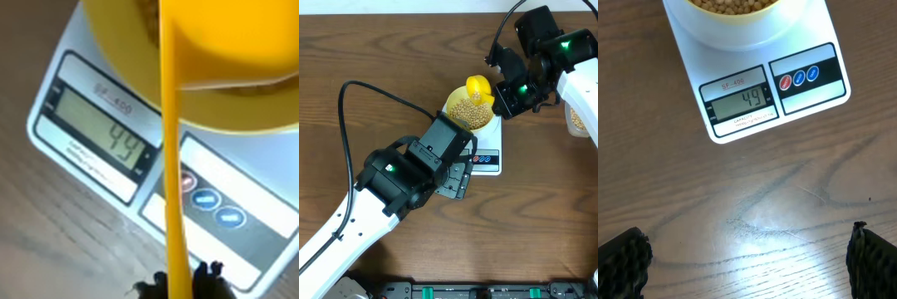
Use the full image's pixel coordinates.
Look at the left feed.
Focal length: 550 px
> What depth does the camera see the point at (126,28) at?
Around 0.207 meters.
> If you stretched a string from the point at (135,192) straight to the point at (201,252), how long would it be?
Around 0.044 meters.
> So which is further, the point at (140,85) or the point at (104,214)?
The point at (104,214).
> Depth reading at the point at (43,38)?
Around 0.303 meters.
